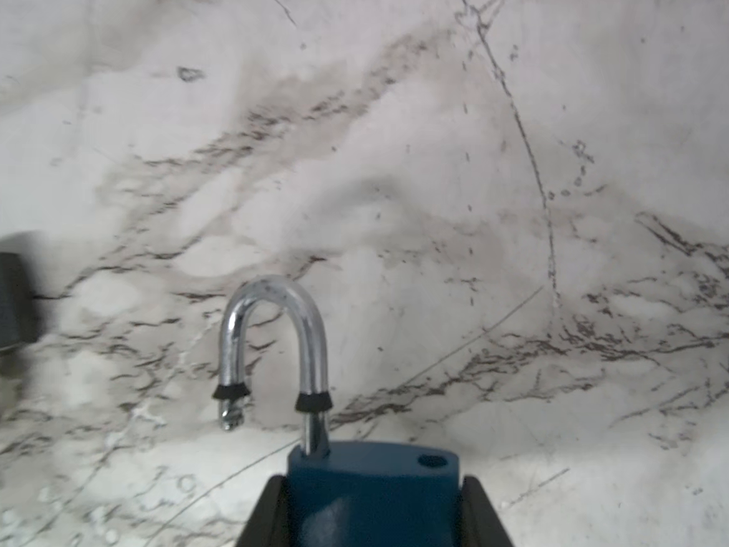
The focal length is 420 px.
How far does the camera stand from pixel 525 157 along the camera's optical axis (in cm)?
13.5

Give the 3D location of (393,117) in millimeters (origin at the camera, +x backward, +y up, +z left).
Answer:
(-139, 49, -10)

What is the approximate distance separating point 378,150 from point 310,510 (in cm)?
10.0

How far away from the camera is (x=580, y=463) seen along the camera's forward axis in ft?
0.430

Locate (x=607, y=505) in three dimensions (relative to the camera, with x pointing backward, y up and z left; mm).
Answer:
(-130, -69, -77)

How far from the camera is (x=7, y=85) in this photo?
5.88 inches

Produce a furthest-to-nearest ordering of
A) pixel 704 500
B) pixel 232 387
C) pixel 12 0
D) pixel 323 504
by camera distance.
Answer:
1. pixel 12 0
2. pixel 704 500
3. pixel 232 387
4. pixel 323 504

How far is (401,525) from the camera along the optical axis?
0.084 meters

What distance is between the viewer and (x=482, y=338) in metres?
0.134

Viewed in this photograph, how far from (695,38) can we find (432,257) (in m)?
0.112

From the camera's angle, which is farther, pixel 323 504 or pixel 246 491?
pixel 246 491

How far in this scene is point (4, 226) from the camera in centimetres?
14.7

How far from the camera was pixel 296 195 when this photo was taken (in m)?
0.141

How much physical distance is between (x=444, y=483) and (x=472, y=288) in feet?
0.212

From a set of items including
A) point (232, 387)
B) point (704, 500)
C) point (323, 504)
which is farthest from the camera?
point (704, 500)

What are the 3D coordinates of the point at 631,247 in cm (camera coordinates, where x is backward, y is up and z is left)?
(-13.2, 0.8, -8.7)

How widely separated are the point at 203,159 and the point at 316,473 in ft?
0.338

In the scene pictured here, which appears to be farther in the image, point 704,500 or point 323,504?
point 704,500

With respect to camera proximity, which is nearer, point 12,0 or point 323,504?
point 323,504

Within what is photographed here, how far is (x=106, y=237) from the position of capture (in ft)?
0.474

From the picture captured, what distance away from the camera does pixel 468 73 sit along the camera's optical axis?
13.8 cm

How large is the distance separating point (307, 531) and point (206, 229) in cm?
9.4

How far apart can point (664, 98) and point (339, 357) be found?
13.5 centimetres
